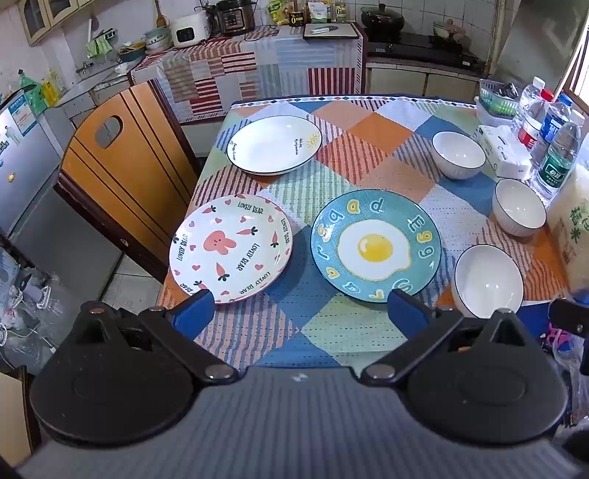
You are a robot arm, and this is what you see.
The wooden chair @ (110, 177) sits 0.507 m from the camera.
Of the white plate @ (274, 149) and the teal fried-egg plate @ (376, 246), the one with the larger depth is the white plate.
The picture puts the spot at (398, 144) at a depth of 0.568 m.
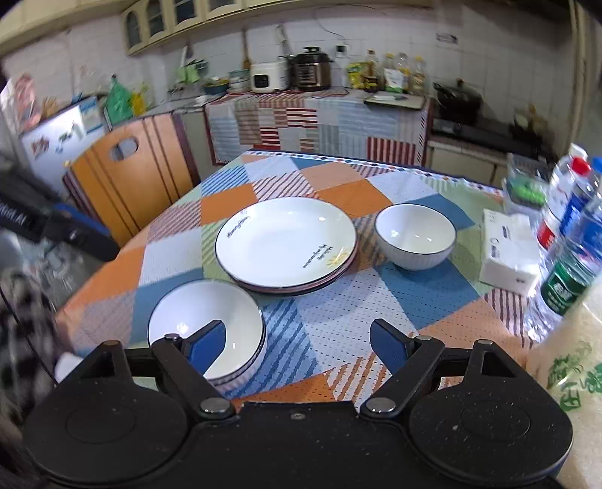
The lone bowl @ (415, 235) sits 0.400 m from the camera.
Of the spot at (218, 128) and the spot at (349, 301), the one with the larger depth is the spot at (218, 128).
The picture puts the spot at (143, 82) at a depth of 1.904 m.
